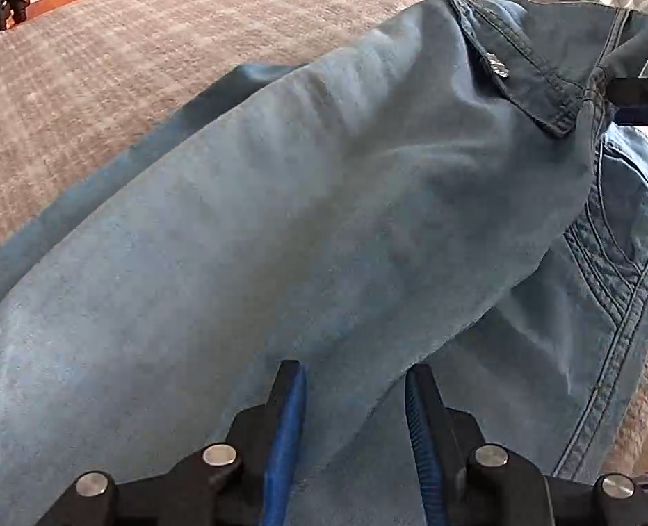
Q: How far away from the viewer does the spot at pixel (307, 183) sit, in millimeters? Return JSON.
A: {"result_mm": 164}
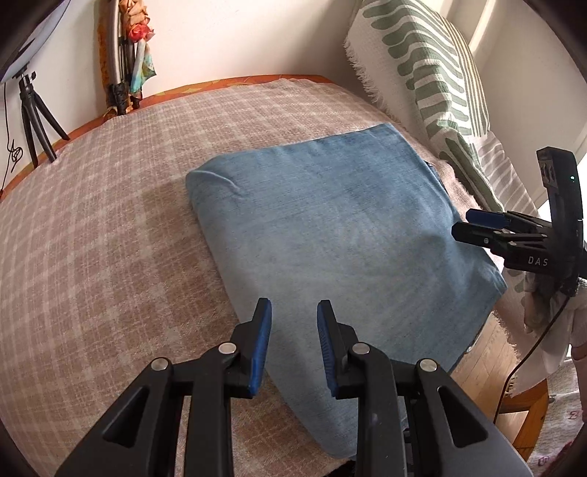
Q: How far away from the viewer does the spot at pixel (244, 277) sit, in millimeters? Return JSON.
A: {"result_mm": 150}
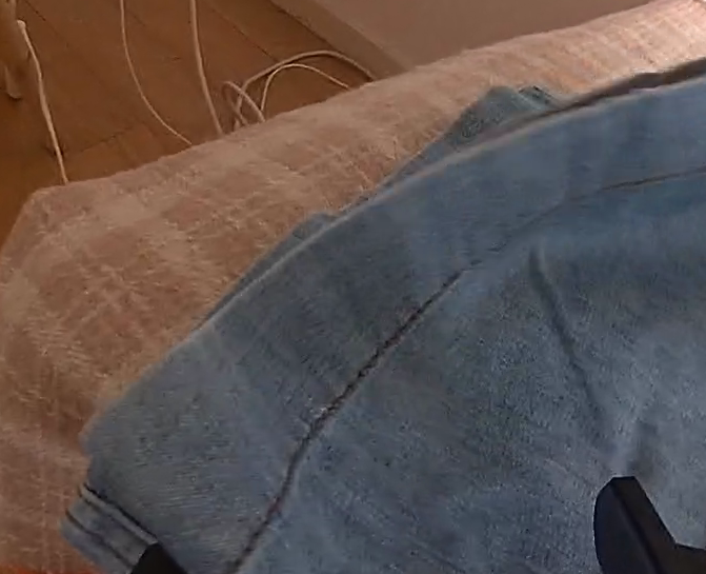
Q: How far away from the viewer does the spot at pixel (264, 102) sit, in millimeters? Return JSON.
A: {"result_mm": 754}
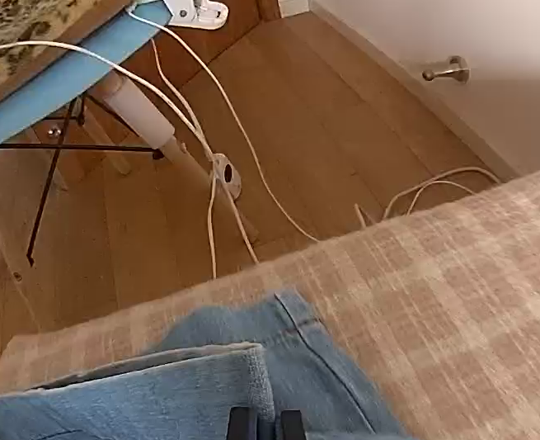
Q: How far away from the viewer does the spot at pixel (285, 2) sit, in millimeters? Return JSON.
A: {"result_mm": 1418}
